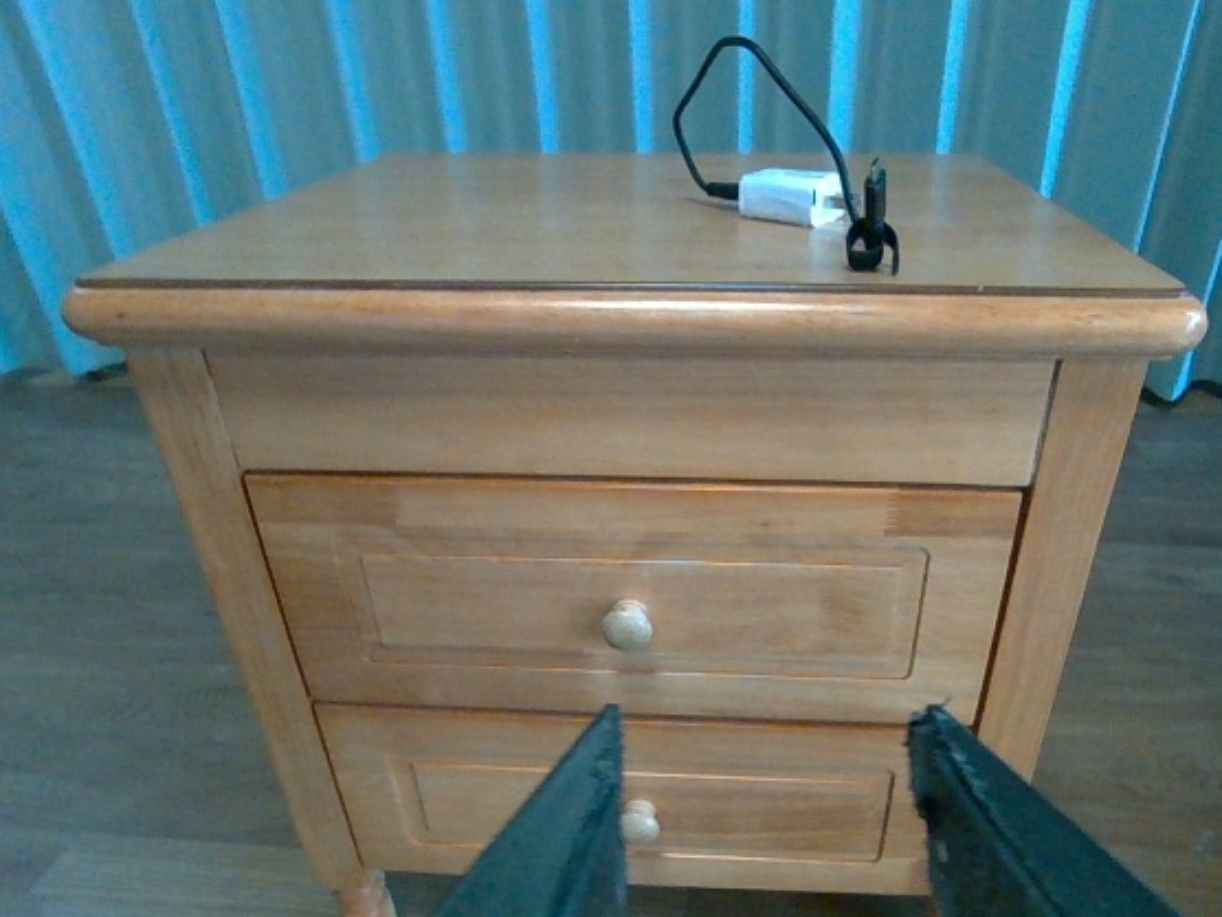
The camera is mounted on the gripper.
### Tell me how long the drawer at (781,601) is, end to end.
0.381 m

